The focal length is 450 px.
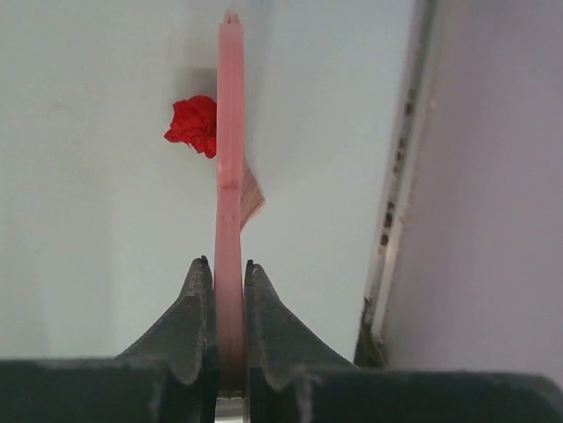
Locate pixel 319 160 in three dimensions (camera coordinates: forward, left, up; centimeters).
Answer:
(30.1, -2.4, 3.4)

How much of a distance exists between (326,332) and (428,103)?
7.38 inches

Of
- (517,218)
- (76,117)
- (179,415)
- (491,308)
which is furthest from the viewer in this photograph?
(491,308)

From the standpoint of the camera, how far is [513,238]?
279 millimetres

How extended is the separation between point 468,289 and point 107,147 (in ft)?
0.834

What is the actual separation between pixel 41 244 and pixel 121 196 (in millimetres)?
60

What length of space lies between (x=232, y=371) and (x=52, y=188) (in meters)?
0.229

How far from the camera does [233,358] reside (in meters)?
0.081

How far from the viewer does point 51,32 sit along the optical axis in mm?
235

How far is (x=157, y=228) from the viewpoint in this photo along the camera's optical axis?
29.0 centimetres

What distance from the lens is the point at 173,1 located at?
24.6 cm

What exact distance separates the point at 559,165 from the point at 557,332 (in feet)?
0.287

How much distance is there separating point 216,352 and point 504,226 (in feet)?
0.826

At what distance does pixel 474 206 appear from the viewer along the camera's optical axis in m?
0.310

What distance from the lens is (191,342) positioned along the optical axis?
0.083m

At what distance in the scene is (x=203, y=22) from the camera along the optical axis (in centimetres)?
25.4

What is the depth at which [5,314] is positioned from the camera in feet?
0.930

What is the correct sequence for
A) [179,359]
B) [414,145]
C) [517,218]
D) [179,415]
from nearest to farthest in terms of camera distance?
[179,415], [179,359], [517,218], [414,145]

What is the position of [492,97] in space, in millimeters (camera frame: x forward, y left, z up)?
(291, -128, 70)

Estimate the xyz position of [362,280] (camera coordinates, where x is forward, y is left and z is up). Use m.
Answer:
(0.345, -0.059, -0.052)

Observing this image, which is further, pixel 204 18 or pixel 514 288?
pixel 514 288
